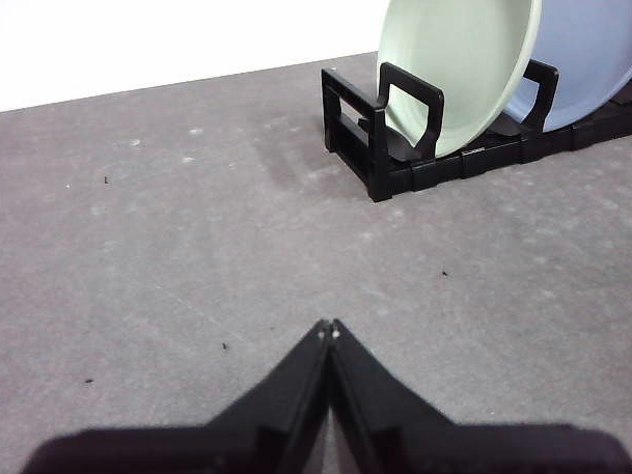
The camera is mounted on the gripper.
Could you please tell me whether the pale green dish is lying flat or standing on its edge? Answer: Standing on its edge
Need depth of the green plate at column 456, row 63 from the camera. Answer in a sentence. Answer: Measured from the camera, the green plate at column 456, row 63 is 16.0 inches away.
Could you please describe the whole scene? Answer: A black rack sits on a greyish surface at the upper right, holding a pale green dish and a light blue dish. The rest of the surface is mostly bare, with a few small dark specks and light marks. The dark gripper is visible at the bottom of the view, and the background at the upper left is bright white.
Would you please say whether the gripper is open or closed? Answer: The gripper appears closed, with its fingertips together.
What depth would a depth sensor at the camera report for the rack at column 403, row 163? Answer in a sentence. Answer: The camera is separated from the rack at column 403, row 163 by 15.3 inches.
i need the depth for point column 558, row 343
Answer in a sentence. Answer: Along the camera's viewing axis, point column 558, row 343 is 9.9 inches out.
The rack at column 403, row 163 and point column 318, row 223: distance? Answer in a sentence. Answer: The real-world distance between the rack at column 403, row 163 and point column 318, row 223 is approximately 3.6 inches.
